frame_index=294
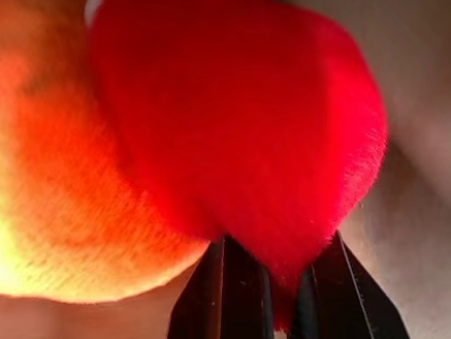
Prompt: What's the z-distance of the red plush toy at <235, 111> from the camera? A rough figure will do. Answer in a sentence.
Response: The depth at the red plush toy at <235, 111> is 0.07 meters.

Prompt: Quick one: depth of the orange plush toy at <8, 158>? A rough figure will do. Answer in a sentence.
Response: The orange plush toy at <8, 158> lies at roughly 0.09 meters from the camera.

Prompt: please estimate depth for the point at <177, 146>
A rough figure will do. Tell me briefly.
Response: The depth at the point at <177, 146> is 0.08 meters.

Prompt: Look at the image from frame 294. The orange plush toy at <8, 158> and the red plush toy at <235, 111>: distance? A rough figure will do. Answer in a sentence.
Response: The actual distance between the orange plush toy at <8, 158> and the red plush toy at <235, 111> is close to 0.05 meters.

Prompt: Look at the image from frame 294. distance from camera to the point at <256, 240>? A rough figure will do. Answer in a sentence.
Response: The range from the camera to the point at <256, 240> is 0.07 meters.

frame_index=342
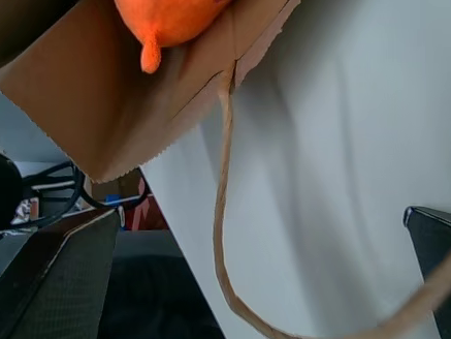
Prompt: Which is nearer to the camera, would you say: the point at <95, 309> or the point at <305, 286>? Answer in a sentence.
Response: Of the point at <95, 309> and the point at <305, 286>, the shallower in depth is the point at <95, 309>.

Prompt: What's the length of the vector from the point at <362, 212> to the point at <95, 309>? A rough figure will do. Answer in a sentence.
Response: The straight-line distance between the point at <362, 212> and the point at <95, 309> is 0.07 meters.

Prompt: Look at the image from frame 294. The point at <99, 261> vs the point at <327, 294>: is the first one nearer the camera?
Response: No

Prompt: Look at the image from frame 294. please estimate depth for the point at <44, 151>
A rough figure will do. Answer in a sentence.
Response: The distance between the lens and the point at <44, 151> is 0.09 meters.

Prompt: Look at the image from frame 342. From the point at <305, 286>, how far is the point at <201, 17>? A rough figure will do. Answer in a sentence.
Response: The estimated distance from the point at <201, 17> to the point at <305, 286> is 0.10 meters.

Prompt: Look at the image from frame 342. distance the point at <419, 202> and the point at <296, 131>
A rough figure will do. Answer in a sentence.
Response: The distance from the point at <419, 202> to the point at <296, 131> is 0.06 meters.

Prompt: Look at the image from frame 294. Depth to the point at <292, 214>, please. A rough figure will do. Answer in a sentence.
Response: The point at <292, 214> appears at a camera distance of 0.07 meters.

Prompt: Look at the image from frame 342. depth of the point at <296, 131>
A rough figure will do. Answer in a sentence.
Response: The point at <296, 131> appears at a camera distance of 0.14 meters.

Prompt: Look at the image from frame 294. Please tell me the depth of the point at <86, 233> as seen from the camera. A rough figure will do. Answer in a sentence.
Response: From where the picture was taken, the point at <86, 233> is about 0.09 meters away.

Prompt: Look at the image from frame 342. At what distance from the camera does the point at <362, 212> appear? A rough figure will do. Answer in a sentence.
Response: The point at <362, 212> appears at a camera distance of 0.11 meters.

